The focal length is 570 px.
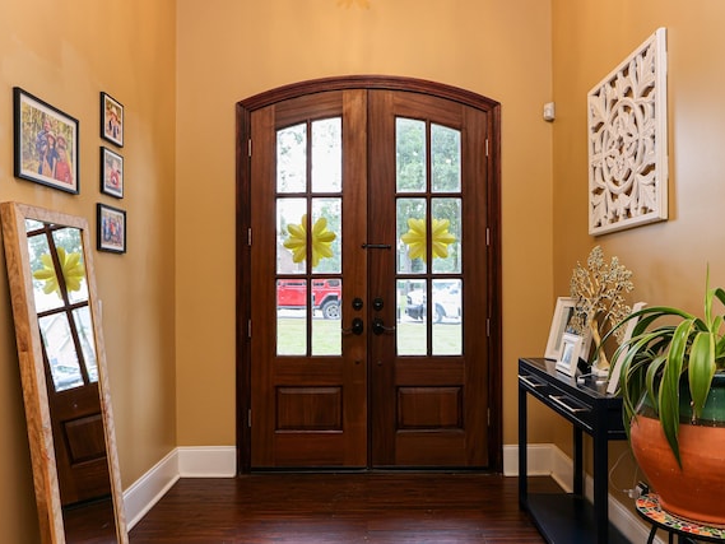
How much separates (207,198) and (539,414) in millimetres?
2583

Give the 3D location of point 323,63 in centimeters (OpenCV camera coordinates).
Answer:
(-26, -136, 370)

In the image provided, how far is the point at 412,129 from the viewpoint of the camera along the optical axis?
3.72m

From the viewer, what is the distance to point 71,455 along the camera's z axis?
2.08m

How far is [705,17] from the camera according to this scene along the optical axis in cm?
204

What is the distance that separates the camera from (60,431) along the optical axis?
2.02m

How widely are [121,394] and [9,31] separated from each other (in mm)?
1706

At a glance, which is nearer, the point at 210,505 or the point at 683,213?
the point at 683,213

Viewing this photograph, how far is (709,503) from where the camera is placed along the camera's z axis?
1.53m

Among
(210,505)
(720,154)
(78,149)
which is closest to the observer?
(720,154)

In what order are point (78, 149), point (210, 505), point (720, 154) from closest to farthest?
point (720, 154) → point (78, 149) → point (210, 505)

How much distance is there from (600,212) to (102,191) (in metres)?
2.46

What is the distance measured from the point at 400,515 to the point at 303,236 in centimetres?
176

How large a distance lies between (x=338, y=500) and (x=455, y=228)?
1813 millimetres

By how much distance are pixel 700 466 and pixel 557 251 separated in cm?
223

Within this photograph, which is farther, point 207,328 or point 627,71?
point 207,328

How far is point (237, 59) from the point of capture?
3.70 meters

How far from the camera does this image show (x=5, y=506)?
1.90 m

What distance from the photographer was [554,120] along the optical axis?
3.66 meters

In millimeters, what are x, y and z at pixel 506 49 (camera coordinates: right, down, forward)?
(943, -1461, 3710)

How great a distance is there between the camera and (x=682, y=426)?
1.54 meters

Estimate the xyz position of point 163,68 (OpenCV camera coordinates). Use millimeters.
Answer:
(-1219, -1250, 3476)

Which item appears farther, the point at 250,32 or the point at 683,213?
the point at 250,32
